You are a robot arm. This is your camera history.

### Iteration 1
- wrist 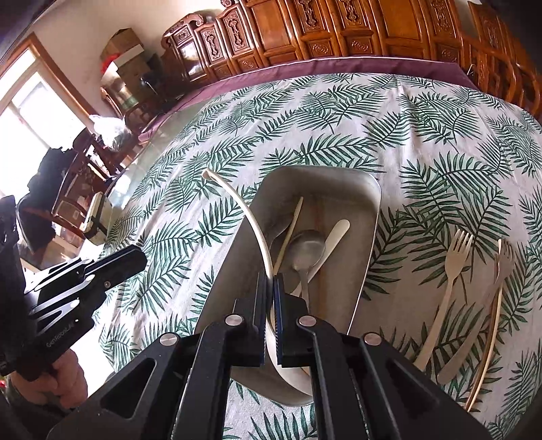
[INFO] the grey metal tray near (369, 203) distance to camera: 0.203 meters
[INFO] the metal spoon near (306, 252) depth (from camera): 0.214 meters
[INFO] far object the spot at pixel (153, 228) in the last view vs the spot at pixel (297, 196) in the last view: the spot at pixel (153, 228) in the last view
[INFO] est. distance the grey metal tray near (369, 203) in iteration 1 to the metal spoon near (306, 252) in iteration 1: 0.086 meters

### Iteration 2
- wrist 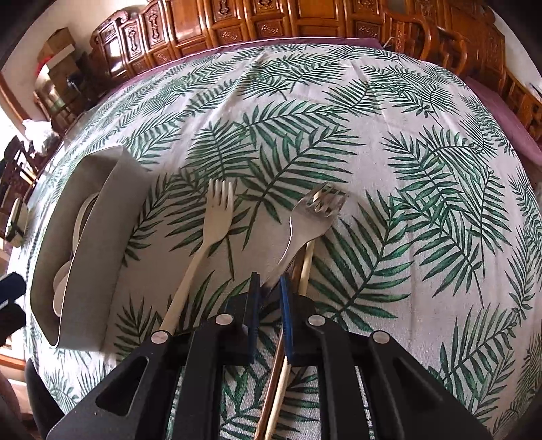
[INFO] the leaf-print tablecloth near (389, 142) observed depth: 0.169 meters
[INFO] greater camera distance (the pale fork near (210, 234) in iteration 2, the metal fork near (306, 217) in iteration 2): the pale fork
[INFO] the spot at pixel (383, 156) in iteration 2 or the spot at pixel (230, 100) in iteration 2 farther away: the spot at pixel (230, 100) in iteration 2
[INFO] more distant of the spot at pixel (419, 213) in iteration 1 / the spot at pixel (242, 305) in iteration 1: the spot at pixel (419, 213) in iteration 1
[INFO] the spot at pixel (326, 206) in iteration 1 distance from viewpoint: 0.232 meters
